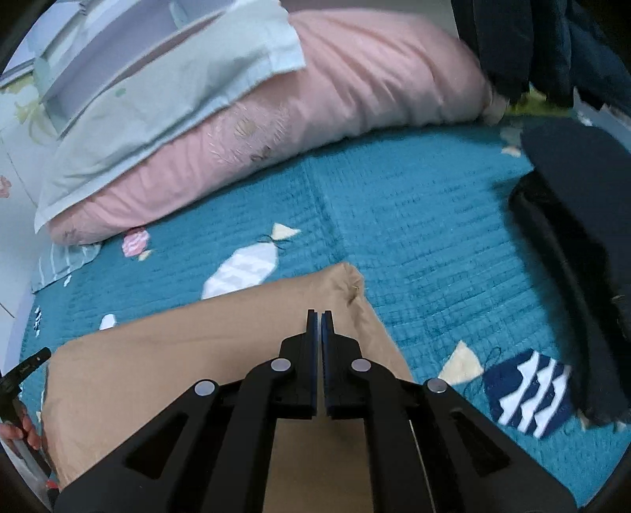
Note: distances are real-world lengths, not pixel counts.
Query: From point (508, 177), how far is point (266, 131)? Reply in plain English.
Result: Looks like 32.7 centimetres.
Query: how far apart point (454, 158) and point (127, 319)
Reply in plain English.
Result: Estimated: 49.2 centimetres.
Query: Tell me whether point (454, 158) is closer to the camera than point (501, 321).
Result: no
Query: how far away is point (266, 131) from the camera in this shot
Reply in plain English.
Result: Depth: 29.2 centimetres.
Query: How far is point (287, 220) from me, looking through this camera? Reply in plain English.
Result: Approximately 27.7 centimetres.
